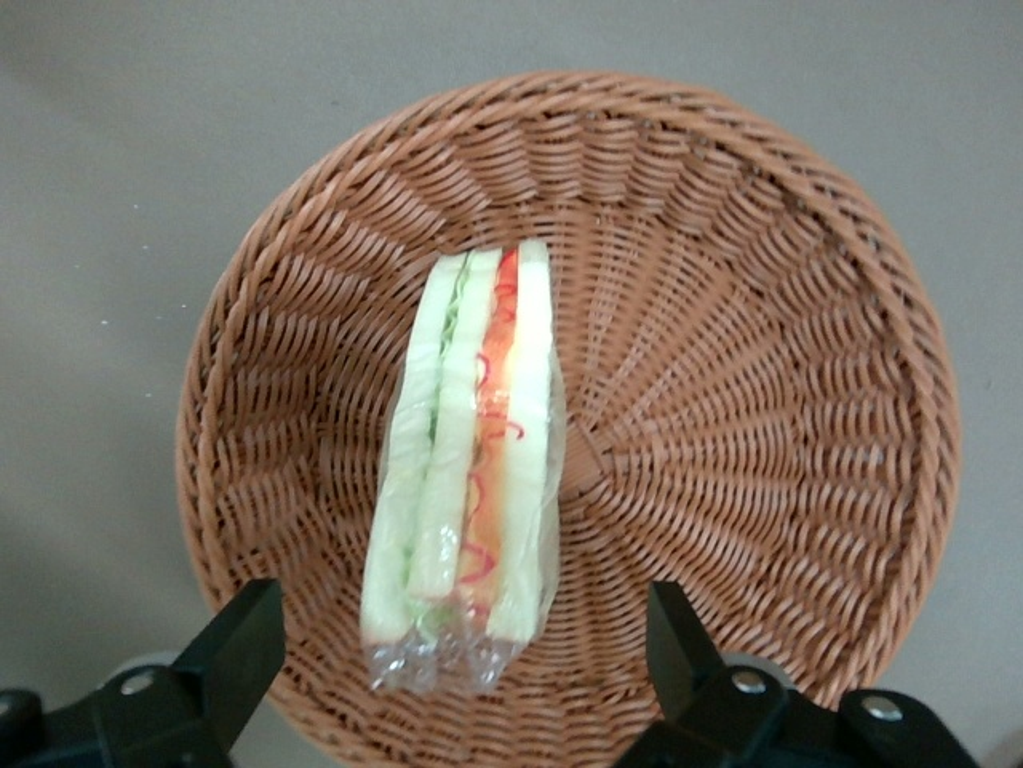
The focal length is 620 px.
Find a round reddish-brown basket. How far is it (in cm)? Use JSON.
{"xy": [761, 391], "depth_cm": 26.7}
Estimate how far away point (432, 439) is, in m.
0.189
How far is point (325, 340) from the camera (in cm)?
25.9
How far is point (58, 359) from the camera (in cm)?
27.4
